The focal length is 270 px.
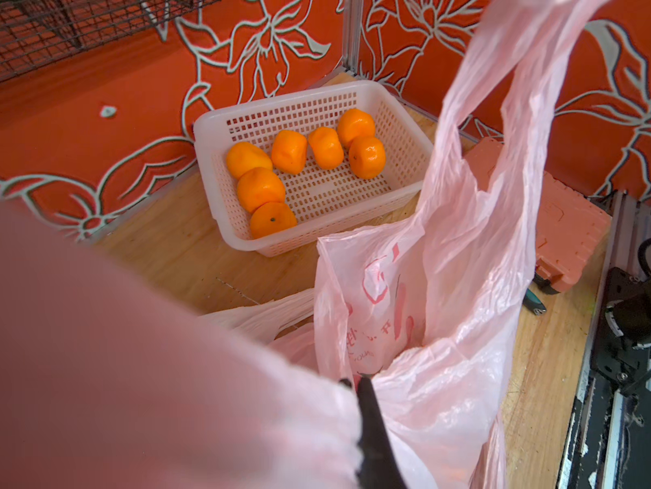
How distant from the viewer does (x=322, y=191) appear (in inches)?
20.40

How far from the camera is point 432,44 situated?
24.27 inches

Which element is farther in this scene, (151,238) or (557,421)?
(151,238)

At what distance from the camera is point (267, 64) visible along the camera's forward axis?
23.27 inches

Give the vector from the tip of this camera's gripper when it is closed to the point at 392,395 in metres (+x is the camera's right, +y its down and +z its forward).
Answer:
(0.023, 0.022, 0.038)

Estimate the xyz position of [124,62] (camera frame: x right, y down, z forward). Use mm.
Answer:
(-274, -235, 404)

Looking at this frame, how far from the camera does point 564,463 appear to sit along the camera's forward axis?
324mm

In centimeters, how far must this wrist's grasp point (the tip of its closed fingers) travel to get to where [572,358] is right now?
47.4

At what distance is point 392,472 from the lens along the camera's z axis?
5.9 centimetres

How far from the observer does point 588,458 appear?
32.5cm

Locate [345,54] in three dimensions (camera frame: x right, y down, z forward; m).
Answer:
(0.061, -0.511, 0.768)

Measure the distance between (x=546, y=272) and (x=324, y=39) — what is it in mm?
692

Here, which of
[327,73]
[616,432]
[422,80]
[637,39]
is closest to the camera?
[616,432]

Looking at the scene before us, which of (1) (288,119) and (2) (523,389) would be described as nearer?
(2) (523,389)

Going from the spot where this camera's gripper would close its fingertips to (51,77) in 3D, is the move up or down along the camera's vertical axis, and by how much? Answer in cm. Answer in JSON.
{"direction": "up", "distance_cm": 23.2}

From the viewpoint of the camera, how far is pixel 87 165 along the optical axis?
1.405 feet

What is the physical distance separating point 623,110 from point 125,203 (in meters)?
0.93

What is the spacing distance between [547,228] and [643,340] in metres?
0.20

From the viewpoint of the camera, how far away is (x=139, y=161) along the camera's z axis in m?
0.49

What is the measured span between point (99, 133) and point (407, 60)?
66.5 centimetres

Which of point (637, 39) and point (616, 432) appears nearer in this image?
point (616, 432)

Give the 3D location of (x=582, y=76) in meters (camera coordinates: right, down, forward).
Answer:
(0.500, -0.306, 0.468)

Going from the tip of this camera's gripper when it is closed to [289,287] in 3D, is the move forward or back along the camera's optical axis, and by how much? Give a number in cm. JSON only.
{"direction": "forward", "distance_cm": 34.2}

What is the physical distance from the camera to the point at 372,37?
0.71 m

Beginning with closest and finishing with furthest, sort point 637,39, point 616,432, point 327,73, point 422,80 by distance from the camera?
point 616,432 < point 637,39 < point 422,80 < point 327,73

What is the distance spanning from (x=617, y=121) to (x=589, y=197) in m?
0.18
